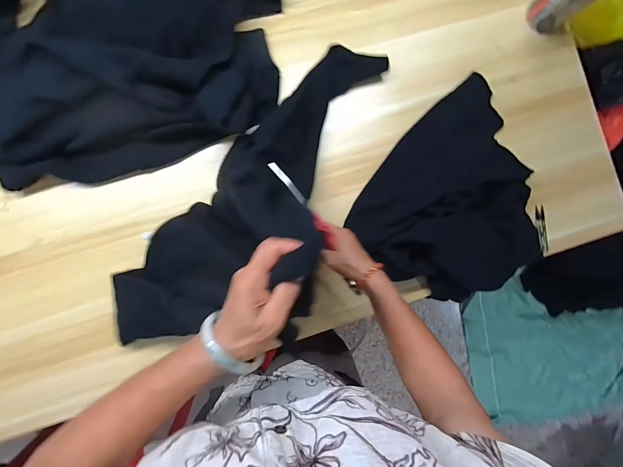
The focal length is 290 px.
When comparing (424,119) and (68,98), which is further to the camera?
(424,119)

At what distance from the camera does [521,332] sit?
4.649 ft

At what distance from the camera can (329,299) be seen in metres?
0.612

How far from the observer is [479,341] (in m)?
1.378

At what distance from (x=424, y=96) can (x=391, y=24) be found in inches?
6.76

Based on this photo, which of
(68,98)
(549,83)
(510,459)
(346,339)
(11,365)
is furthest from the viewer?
(346,339)

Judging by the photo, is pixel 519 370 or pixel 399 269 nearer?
pixel 399 269

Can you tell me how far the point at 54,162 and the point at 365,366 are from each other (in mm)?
1293

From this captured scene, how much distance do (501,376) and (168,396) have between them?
1.625 metres

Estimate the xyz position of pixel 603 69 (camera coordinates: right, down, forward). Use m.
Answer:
(0.655, -0.368, 0.657)

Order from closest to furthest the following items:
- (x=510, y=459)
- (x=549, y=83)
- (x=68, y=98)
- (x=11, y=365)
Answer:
1. (x=510, y=459)
2. (x=68, y=98)
3. (x=11, y=365)
4. (x=549, y=83)

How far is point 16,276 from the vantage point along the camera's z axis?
59.1cm

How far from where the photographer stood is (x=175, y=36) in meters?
0.532

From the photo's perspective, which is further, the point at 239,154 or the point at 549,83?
the point at 549,83

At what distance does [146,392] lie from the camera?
26.8 cm

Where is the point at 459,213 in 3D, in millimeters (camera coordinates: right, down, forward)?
(290, -39, 575)

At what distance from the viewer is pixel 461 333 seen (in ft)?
4.505

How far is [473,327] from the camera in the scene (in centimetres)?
136.9

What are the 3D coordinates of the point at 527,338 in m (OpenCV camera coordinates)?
(1.045, 0.508, 1.418)

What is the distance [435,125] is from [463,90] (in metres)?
0.112

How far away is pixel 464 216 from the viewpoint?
1.890ft

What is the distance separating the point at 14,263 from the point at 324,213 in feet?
2.058

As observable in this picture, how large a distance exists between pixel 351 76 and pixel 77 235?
636 mm
